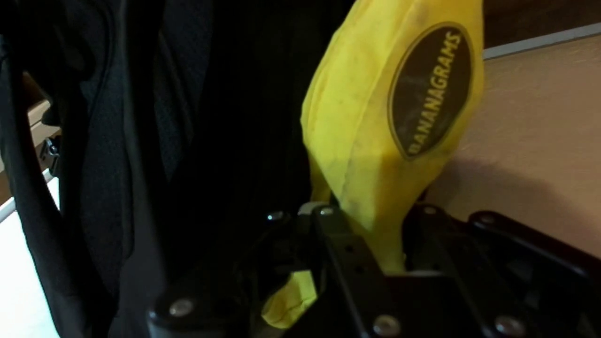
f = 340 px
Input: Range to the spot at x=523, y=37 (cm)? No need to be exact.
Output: Approx. 31 centimeters.
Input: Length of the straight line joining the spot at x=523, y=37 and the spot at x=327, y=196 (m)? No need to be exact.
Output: Approx. 0.28 meters.
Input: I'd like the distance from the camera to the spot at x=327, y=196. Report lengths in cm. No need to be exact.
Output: Approx. 14 centimeters.
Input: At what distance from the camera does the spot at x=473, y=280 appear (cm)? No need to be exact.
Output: Approx. 8 centimeters.
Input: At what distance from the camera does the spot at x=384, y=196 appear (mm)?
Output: Approx. 123 millimeters.
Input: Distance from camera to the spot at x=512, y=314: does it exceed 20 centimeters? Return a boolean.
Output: False
